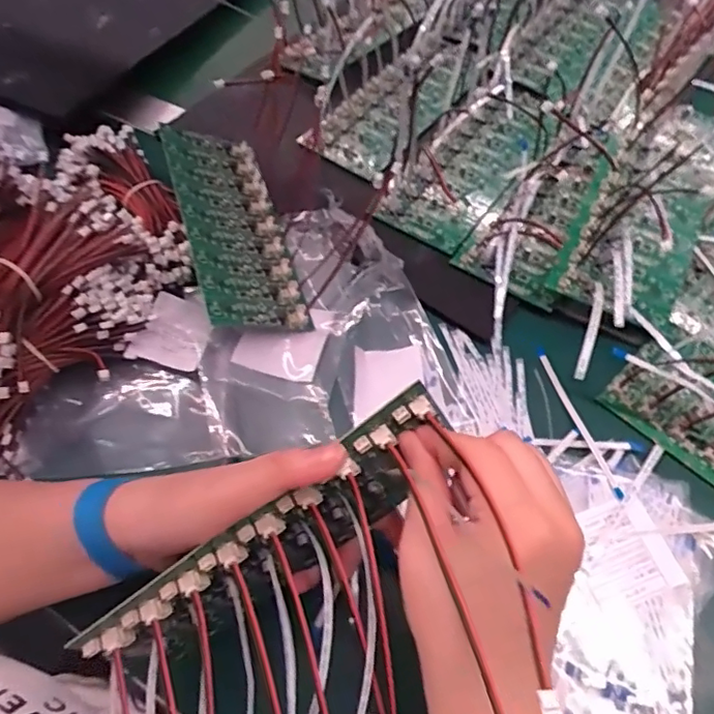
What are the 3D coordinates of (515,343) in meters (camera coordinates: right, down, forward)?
(0.115, -0.010, 0.423)

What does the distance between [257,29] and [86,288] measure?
0.386 m

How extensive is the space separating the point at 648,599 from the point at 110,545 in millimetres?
287

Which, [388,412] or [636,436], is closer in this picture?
[388,412]

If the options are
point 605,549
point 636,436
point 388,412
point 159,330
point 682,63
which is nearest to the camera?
point 388,412

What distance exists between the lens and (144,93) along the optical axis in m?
0.594

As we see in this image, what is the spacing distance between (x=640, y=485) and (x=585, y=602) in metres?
0.080

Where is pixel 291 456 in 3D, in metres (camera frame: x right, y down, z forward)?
(-0.028, 0.042, 0.245)

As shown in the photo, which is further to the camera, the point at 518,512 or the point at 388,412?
the point at 388,412

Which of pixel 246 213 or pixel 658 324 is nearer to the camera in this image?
pixel 658 324

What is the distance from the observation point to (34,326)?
394mm

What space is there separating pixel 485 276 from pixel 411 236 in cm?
6.9

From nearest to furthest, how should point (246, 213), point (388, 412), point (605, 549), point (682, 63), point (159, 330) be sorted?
point (388, 412), point (605, 549), point (159, 330), point (246, 213), point (682, 63)

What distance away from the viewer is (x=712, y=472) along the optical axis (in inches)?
14.30

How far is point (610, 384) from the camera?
0.395 meters

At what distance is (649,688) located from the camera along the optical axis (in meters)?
0.303

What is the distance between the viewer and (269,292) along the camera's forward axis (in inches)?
17.01

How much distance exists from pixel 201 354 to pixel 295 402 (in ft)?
0.253

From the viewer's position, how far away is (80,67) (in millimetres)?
587

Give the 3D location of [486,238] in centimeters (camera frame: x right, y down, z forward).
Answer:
(9.8, -9.0, 44.2)

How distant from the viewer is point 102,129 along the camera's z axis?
48.9 cm

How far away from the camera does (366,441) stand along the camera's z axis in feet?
0.865

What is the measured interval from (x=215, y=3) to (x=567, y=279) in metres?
0.470
